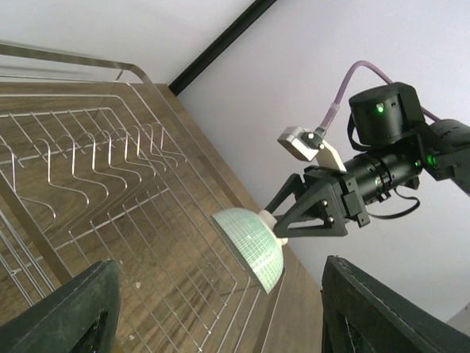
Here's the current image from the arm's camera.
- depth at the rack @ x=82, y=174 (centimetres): 43.2
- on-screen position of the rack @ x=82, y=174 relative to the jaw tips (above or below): above
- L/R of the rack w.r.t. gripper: left
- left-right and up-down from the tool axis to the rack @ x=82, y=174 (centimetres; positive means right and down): (-19.1, 12.3)
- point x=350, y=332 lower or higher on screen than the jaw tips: lower
